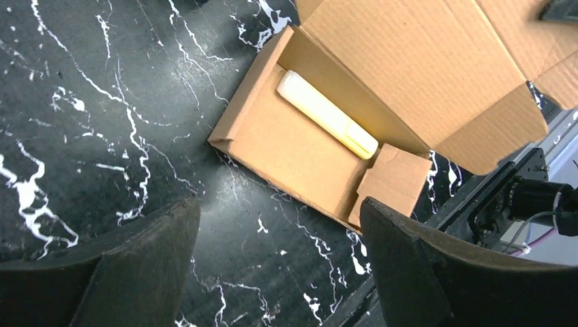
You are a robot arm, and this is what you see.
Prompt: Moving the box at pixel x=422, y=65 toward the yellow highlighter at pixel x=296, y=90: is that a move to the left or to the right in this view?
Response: left

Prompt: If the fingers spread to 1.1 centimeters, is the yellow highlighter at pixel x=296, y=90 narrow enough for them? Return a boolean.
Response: False

